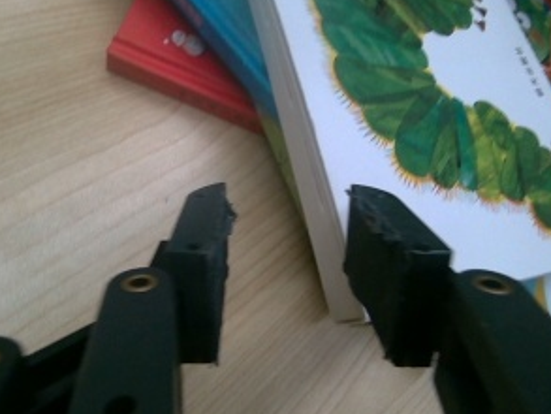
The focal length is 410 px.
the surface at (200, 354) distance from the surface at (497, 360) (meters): 0.05
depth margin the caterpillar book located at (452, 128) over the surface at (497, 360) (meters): 0.09
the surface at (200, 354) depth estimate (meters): 0.08
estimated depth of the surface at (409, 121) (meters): 0.14
